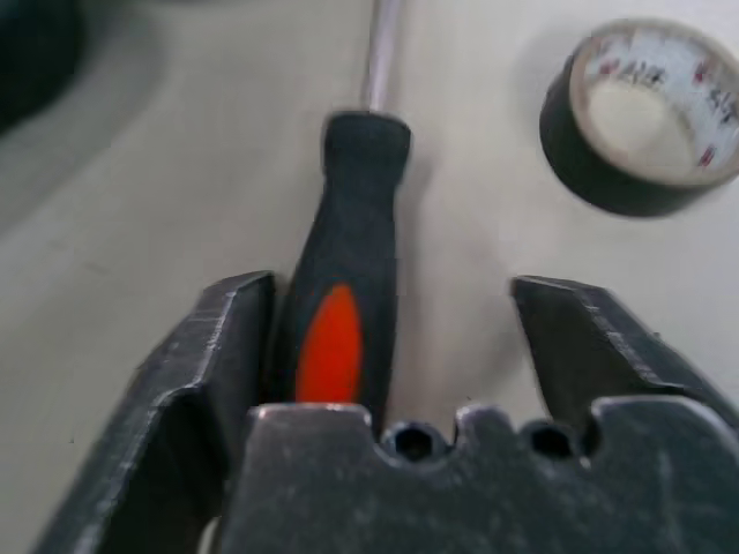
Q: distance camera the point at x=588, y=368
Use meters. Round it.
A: 0.07 m
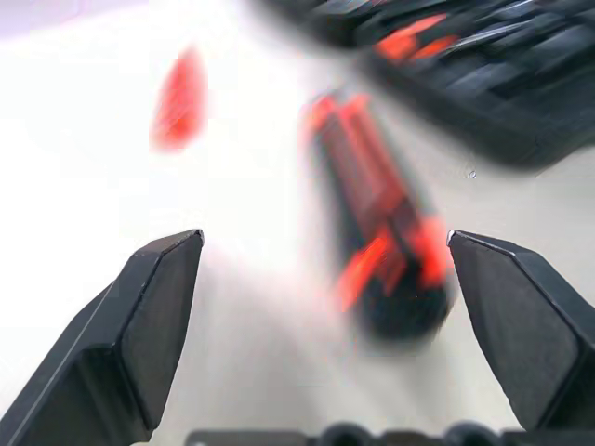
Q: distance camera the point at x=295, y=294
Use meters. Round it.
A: 0.13 m
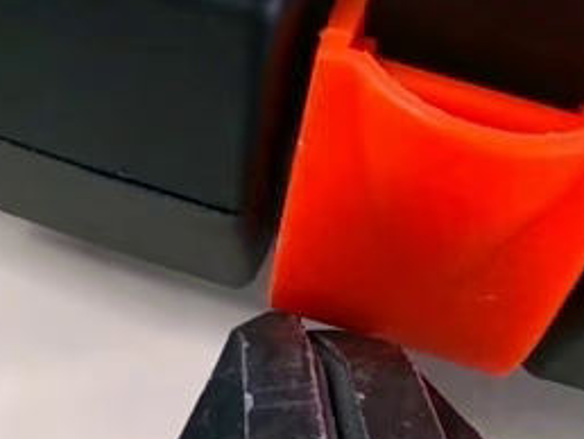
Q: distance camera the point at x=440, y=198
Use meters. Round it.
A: 0.07 m
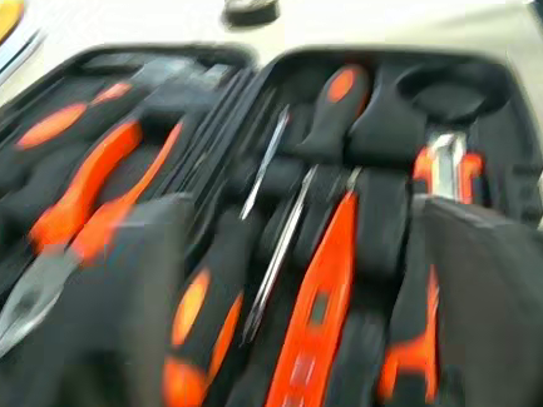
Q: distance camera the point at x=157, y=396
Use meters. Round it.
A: 0.08 m
